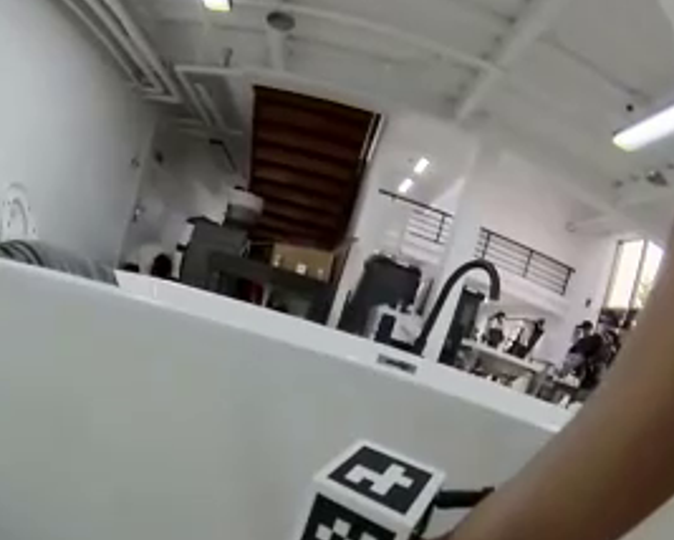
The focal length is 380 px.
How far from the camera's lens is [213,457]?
31.1 centimetres

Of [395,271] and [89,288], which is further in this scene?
[395,271]

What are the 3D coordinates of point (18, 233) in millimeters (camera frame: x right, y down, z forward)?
(-2416, -460, 2428)

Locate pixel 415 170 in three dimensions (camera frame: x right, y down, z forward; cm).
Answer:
(96.3, -123.9, 492.2)

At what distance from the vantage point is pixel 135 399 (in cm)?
31.2

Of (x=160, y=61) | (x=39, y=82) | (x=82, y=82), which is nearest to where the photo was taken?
(x=39, y=82)

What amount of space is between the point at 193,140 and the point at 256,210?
2.466m

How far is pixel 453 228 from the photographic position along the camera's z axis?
3.677 metres

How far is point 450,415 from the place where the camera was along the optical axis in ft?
1.077

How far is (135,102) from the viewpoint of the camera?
4.036 m

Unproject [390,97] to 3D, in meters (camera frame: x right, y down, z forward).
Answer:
(0.525, -1.656, 3.759)

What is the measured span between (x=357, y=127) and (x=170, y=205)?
298.0 cm

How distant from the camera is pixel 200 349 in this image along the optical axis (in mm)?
321

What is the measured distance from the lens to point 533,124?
3.575 metres

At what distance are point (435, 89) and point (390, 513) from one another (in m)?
3.996

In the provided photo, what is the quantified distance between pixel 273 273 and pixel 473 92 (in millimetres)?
2224

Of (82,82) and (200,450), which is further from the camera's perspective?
(82,82)

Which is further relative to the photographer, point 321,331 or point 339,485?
point 321,331

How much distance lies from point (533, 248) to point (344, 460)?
294.61 inches

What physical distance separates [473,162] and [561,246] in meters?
4.123

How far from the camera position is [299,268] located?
3.447 metres

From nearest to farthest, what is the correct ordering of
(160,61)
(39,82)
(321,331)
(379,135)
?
1. (321,331)
2. (39,82)
3. (160,61)
4. (379,135)

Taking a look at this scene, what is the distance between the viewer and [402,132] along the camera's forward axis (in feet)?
13.773
